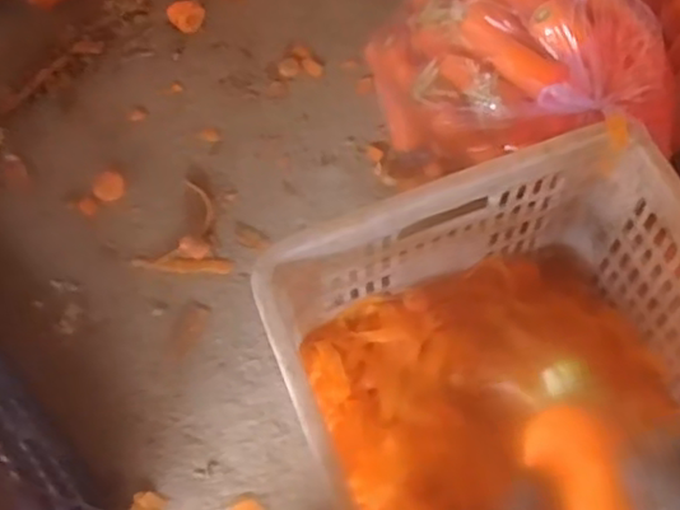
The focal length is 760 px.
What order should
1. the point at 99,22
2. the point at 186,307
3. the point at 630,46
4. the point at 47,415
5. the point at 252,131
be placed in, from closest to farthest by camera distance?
1. the point at 630,46
2. the point at 47,415
3. the point at 186,307
4. the point at 252,131
5. the point at 99,22

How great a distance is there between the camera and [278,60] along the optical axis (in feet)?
3.50

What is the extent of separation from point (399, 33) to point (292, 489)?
0.50 metres

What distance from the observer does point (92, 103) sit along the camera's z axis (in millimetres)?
1051

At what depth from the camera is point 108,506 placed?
2.601 feet

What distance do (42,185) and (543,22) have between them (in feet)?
2.15

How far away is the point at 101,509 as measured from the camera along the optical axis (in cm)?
78.8

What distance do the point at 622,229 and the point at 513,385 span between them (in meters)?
0.18

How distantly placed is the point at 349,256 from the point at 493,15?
0.27 meters

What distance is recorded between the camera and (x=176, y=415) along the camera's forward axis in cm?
84.2

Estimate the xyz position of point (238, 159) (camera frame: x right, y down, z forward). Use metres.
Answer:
(-0.133, -0.126, 0.997)

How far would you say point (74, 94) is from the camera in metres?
1.06

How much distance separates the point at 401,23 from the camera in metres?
0.83

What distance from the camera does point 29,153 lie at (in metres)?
1.02

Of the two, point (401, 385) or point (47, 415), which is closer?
point (401, 385)

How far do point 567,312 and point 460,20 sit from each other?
0.30 meters

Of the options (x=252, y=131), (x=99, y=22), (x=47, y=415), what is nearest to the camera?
(x=47, y=415)

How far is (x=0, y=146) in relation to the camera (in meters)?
1.03

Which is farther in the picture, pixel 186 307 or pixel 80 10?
pixel 80 10

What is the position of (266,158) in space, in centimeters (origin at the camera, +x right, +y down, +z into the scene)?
(-9.6, -12.8, 99.9)

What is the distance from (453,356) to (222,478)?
11.21 inches

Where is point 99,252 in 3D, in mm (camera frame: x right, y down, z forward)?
(-294, -3, 938)

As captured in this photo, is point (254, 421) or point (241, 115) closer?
point (254, 421)
